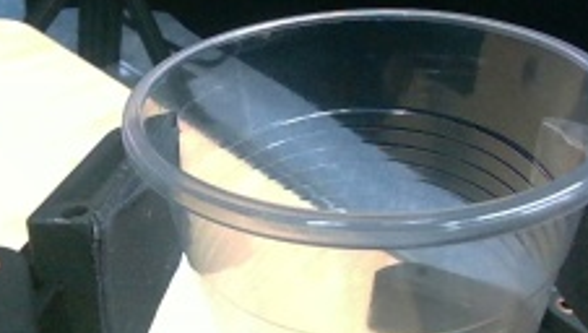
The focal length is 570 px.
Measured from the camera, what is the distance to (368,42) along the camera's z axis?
0.119 metres

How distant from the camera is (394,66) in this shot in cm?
12.0

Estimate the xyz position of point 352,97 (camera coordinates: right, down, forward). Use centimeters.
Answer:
(1.3, -1.6, 12.6)

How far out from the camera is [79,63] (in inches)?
16.88

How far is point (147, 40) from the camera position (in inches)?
53.83

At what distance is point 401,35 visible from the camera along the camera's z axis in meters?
0.116

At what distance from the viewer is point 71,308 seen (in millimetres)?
74

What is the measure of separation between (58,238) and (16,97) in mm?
351

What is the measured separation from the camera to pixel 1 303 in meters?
0.064

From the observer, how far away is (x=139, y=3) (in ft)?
4.409

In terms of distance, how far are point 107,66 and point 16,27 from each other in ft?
3.489

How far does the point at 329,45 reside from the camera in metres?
0.118

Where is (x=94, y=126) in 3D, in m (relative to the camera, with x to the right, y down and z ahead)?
(-0.133, -0.027, 0.378)

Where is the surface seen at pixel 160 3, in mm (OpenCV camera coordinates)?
(-355, -433, 1488)
